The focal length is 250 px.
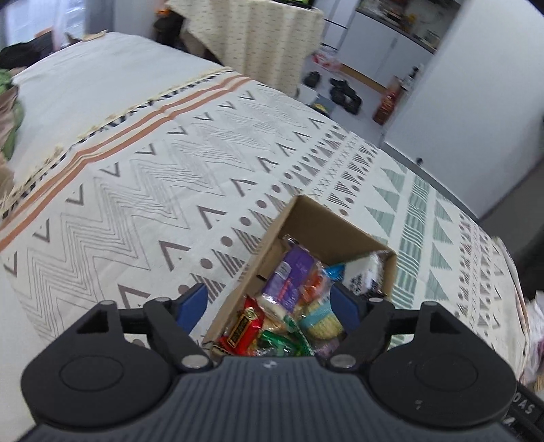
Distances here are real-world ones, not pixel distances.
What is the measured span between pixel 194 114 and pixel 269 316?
0.452 meters

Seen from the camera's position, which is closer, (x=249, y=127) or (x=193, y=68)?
(x=249, y=127)

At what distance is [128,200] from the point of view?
336mm

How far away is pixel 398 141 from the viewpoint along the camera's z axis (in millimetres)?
1411

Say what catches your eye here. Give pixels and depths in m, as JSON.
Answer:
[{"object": "purple packet", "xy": [292, 272], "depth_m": 0.288}, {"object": "green-wrapped round cake", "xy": [321, 321], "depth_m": 0.248}, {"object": "bedspread", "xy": [153, 177], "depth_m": 0.375}, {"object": "brown cardboard box", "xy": [326, 224], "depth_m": 0.307}, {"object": "red candy packet", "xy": [243, 328], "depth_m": 0.227}]

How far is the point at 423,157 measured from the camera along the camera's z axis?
136.3 cm

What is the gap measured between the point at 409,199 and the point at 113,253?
0.594 m

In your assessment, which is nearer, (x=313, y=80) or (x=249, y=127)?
(x=249, y=127)

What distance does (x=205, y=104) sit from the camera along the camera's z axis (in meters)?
0.534

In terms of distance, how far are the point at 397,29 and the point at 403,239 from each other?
241.6cm

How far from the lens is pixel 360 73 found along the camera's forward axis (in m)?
2.138

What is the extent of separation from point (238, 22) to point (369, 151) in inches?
22.12

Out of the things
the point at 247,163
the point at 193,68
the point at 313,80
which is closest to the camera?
the point at 247,163

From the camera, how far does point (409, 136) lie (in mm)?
1339

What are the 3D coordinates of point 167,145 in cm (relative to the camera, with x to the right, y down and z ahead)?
(-19.1, -15.2, 42.6)

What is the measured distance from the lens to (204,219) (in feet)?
1.160

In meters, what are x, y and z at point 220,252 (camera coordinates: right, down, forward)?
(-0.065, 0.034, 0.330)

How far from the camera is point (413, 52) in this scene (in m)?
1.674
